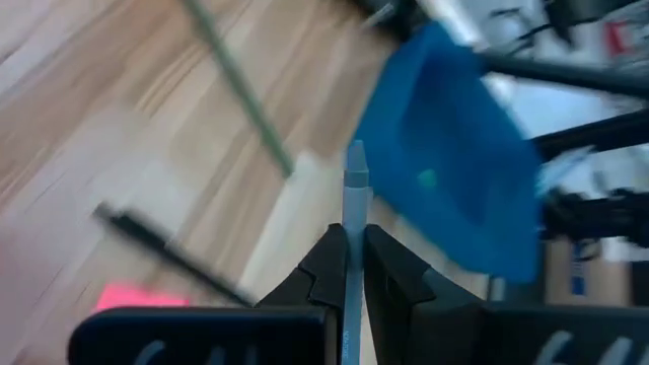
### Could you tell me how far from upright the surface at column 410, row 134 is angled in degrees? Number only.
87

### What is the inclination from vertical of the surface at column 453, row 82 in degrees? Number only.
16

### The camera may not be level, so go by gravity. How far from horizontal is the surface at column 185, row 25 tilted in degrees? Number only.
0

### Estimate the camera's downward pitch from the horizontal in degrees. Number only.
51

